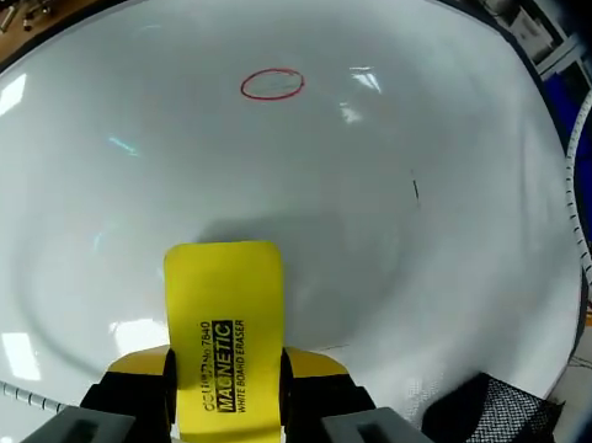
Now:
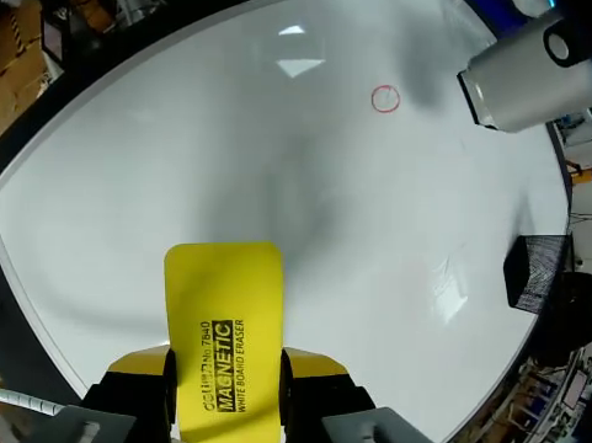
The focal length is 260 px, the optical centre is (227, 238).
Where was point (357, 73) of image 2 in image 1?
[248, 51]
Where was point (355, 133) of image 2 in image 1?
[186, 116]
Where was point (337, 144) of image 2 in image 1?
[153, 126]
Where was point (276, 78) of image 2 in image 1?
[140, 52]
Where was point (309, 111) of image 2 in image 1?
[146, 86]
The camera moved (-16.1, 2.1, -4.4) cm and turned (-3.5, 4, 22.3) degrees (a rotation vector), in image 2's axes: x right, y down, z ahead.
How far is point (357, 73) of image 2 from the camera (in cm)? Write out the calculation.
In image 1: (248, 51)
Lens distortion: too large to triangulate
Depth by eye ≈ 17.6 cm
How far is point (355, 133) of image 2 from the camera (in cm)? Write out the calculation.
In image 1: (186, 116)
Lens distortion: too large to triangulate
Depth by eye ≈ 17.6 cm
